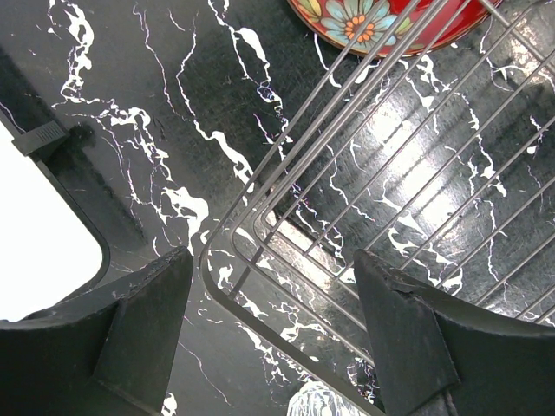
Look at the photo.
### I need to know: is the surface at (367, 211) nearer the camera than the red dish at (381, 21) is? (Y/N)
N

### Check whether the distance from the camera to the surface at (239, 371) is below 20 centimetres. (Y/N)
N

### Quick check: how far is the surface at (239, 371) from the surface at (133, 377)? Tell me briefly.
Around 24 centimetres, point to point.

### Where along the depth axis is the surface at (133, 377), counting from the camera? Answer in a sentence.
It's 9 centimetres away.

